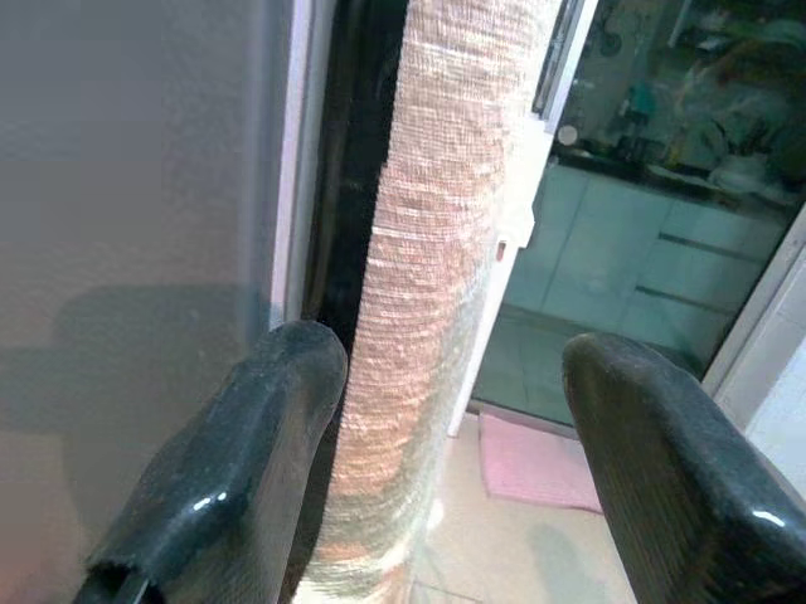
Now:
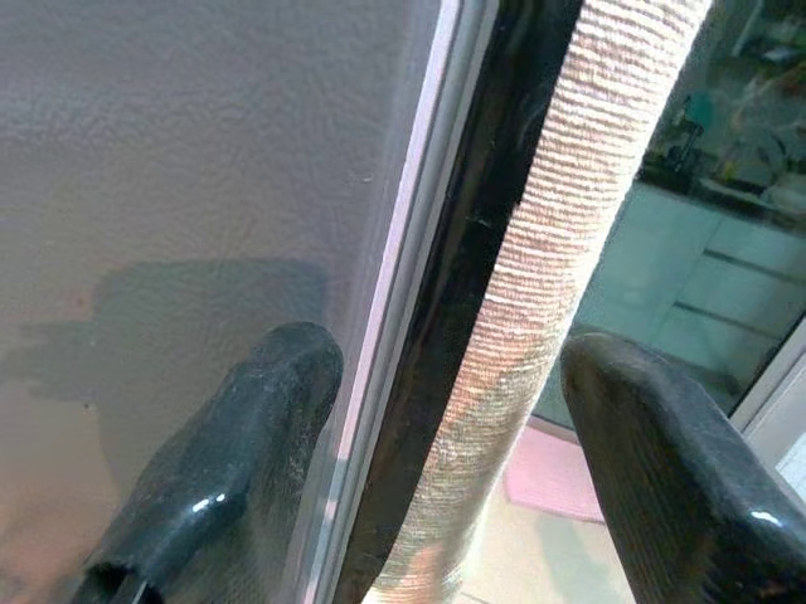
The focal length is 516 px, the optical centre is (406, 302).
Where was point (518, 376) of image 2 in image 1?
[415, 343]
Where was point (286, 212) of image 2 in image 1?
[180, 203]
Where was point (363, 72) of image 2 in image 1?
[233, 58]
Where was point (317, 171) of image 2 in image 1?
[204, 161]
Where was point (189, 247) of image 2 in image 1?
[90, 247]
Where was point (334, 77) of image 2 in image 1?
[206, 65]
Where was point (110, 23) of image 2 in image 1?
out of view
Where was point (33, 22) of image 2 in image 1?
out of view
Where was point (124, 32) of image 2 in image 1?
out of view
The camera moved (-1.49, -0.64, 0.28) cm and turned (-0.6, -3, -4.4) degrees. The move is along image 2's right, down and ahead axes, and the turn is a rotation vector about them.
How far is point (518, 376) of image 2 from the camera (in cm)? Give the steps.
In image 1: (415, 343)
Lens distortion: small
Corrected for the turn = (415, 343) rotated by (0.6, 3, 4.4) degrees = (439, 339)
Shift in x = 439 - 518 = -79 px
Pixels from centre = 439 - 406 = 33 px
Depth = (focal length * move right - pixels from centre * move ahead) / shift = (516 * (-1.49) - 33 * 0.28) / (-79) = (-768.84 - 9.24) / (-79) = -778.08 / (-79) = 9.8 cm
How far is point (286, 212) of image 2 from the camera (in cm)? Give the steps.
In image 1: (180, 203)
Lens distortion: small
Corrected for the turn = (180, 203) rotated by (0.6, 3, 4.4) degrees = (219, 184)
Shift in x = 219 - 286 = -67 px
Pixels from centre = 219 - 406 = -187 px
Depth = (focal length * move right - pixels from centre * move ahead) / shift = (516 * (-1.49) - (-187) * 0.28) / (-67) = (-768.84 - (-52.36)) / (-67) = -716.48 / (-67) = 10.7 cm
